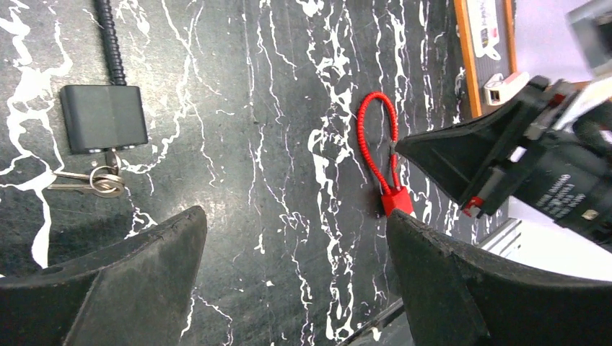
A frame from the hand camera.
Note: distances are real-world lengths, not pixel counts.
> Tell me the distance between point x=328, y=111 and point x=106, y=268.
0.228 m
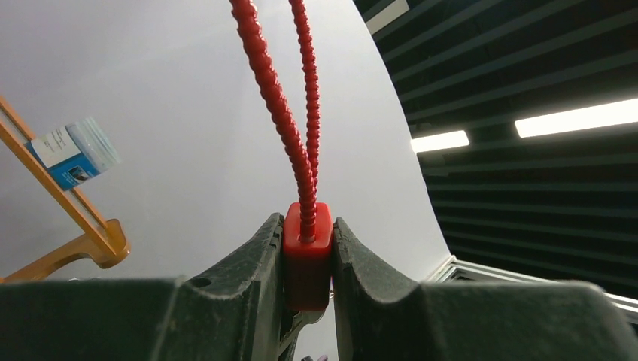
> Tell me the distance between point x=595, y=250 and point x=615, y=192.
0.459 m
